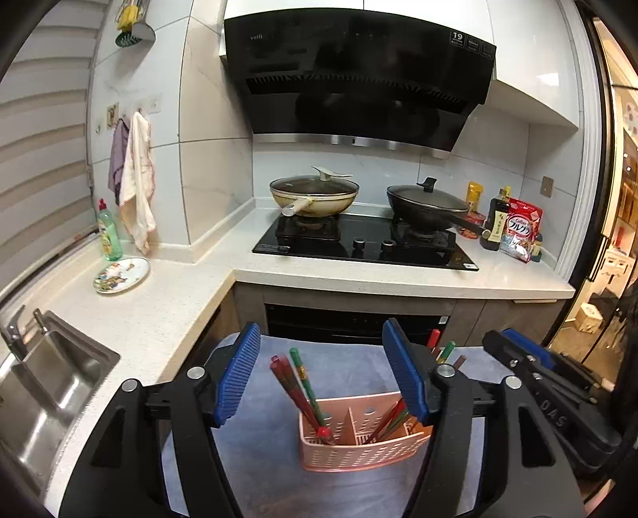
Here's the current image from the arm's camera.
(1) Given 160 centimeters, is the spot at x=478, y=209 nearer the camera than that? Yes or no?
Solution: Yes
